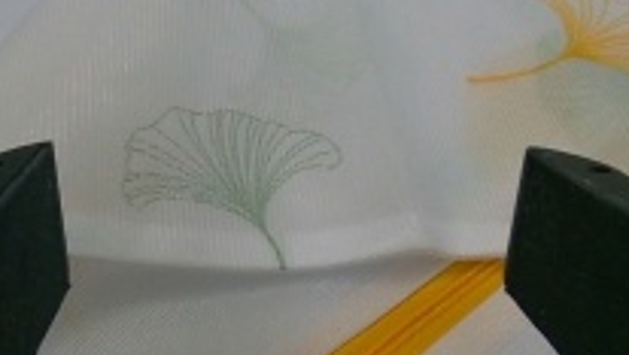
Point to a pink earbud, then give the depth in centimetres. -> I'd need a view that shows the pink earbud, and this one doesn't.
Would you say the cloth at (387, 98) sits under 30 cm away from the camera? Yes or no? -> yes
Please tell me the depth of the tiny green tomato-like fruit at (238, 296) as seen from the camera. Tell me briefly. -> I don't see a tiny green tomato-like fruit.
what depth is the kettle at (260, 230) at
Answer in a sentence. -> This image doesn't seem to have a kettle in it.
